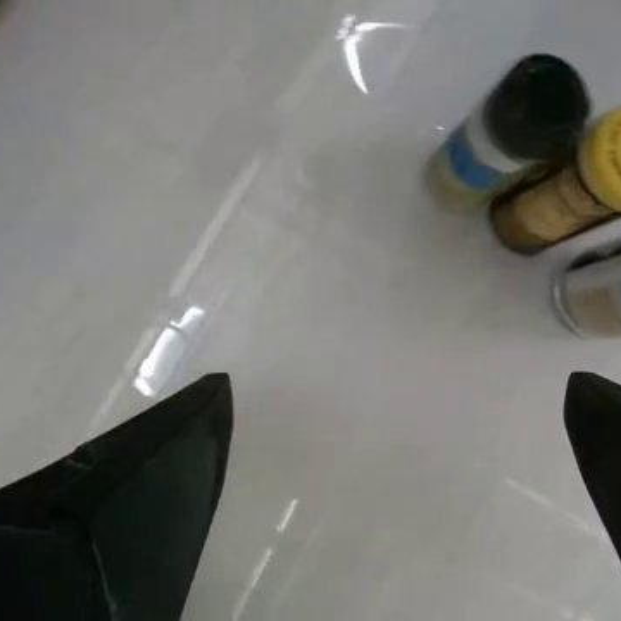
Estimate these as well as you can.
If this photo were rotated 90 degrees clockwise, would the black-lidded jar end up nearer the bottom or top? Bottom.
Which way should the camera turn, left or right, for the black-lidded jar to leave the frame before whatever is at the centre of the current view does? Left.
